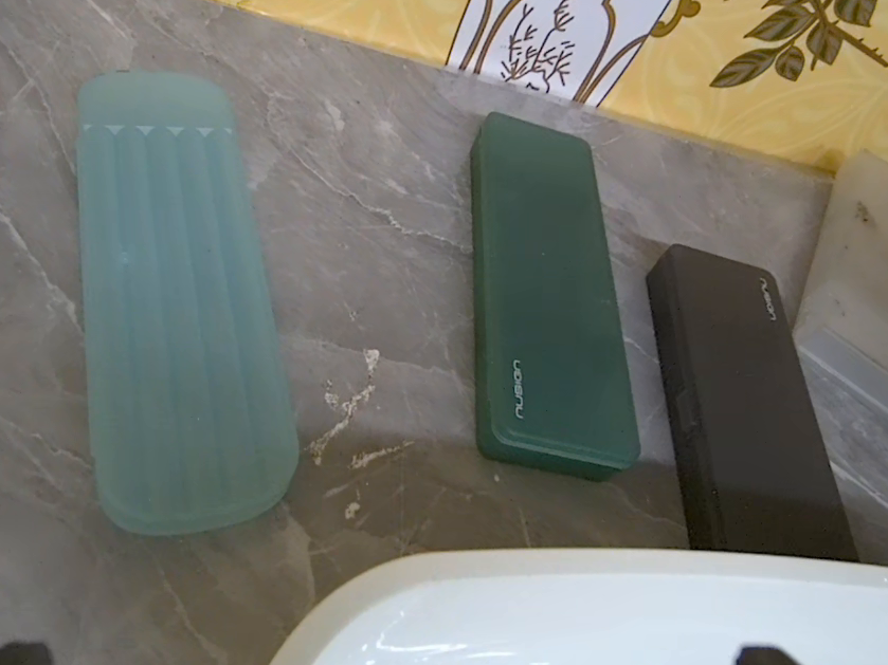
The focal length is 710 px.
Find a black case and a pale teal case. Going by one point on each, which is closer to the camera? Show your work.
Black case: at (748, 406), depth ≈ 34.8 cm
Pale teal case: at (180, 307), depth ≈ 31.1 cm
Compare the depths: 31.1 < 34.8
Answer: pale teal case
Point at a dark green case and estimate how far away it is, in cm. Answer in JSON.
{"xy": [550, 301], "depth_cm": 34.9}
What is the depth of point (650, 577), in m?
0.215
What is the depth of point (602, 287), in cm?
36.4
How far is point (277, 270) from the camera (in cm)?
34.4
